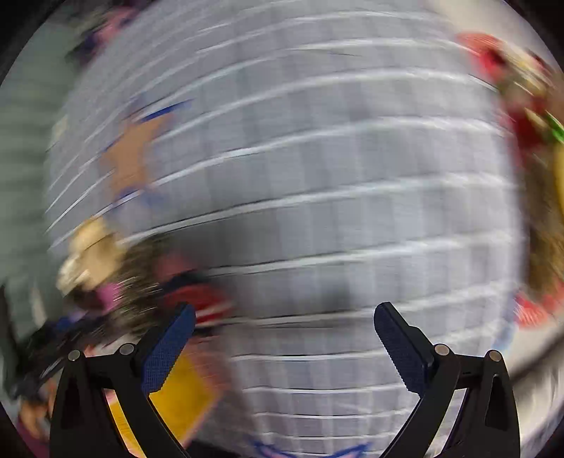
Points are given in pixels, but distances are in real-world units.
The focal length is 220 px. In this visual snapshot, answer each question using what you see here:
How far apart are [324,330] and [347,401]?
79mm

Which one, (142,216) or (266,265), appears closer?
(266,265)

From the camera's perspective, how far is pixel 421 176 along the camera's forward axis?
11.1 centimetres

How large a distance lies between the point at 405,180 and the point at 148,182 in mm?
203

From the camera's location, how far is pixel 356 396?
0.141 meters

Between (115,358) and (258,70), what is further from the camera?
(258,70)

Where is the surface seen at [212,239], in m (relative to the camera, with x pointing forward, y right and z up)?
(0.152, -0.052, 0.001)

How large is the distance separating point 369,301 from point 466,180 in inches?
4.15

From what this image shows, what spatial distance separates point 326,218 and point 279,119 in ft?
0.239

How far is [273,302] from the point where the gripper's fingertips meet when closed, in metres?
0.021

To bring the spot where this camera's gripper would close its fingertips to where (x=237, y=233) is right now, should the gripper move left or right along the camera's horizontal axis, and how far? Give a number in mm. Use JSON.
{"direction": "left", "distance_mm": 33}

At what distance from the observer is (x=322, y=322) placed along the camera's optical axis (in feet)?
0.462

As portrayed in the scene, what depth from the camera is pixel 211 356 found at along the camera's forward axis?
0.170 metres

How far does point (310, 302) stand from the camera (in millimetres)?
141

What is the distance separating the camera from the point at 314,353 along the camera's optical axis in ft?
0.478

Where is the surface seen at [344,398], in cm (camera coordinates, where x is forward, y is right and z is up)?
(14.4, 5.2, -13.5)

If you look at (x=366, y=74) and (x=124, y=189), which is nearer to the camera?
(x=366, y=74)

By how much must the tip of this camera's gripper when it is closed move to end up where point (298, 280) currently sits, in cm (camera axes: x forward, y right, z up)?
(1.2, 0.8, 1.1)

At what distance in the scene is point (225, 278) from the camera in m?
0.154

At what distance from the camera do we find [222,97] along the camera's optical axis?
13.5cm

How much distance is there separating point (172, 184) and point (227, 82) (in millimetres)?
94

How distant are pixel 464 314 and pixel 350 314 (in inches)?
3.58

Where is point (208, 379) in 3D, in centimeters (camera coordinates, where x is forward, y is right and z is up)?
(17.7, -7.6, -14.0)

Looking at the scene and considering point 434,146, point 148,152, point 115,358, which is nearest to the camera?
point 115,358

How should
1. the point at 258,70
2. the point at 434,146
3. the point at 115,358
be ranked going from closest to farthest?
the point at 115,358 → the point at 434,146 → the point at 258,70

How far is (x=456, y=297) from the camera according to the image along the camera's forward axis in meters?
0.112

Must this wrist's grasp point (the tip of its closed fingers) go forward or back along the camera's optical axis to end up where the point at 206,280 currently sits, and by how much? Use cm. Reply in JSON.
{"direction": "forward", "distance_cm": 2.9}
